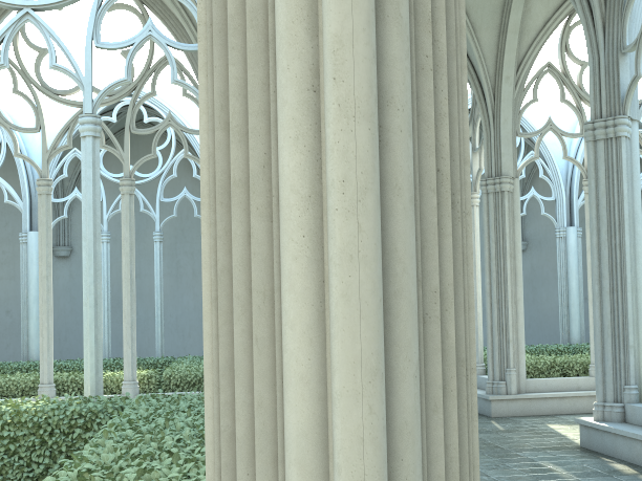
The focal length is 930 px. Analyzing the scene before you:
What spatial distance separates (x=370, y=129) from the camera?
7.01 ft

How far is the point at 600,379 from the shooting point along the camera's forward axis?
36.6ft

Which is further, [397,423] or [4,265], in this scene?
[4,265]

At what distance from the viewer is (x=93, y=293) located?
34.6 feet

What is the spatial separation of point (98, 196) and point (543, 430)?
23.3ft

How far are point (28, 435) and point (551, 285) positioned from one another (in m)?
22.2

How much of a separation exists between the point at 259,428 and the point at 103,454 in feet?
10.2

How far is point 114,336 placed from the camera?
27431 mm

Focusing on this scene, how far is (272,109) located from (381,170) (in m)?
0.30

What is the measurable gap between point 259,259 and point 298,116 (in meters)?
0.35

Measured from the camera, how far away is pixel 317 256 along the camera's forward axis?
2.18 metres

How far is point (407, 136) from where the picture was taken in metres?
2.25

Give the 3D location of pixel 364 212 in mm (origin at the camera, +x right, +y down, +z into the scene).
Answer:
(99, -64, 2112)

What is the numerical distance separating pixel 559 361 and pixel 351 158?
15.2 metres

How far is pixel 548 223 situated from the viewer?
2924cm

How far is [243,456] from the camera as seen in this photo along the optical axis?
7.37ft

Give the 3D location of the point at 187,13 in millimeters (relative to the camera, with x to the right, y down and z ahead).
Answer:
(-2092, -3576, 14985)

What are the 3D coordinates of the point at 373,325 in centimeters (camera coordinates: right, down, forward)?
(12, 19, 209)

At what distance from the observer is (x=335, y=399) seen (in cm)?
210

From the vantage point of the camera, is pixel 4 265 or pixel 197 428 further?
pixel 4 265

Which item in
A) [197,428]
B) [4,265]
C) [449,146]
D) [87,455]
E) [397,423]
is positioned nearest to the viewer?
[397,423]

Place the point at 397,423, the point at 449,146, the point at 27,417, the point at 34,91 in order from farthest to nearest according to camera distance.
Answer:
the point at 34,91 → the point at 27,417 → the point at 449,146 → the point at 397,423

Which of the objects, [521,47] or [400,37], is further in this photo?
[521,47]
